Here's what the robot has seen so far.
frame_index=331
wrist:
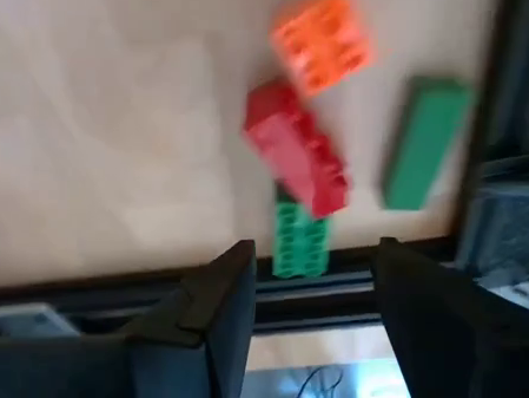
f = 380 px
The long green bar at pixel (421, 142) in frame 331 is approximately 26 millimetres in width.
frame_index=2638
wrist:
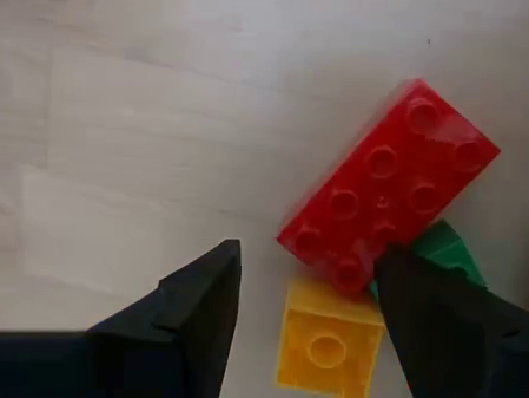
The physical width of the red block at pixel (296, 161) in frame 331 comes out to 28 millimetres.
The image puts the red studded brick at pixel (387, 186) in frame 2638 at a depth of 112 millimetres.
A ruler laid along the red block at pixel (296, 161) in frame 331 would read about 72 millimetres.
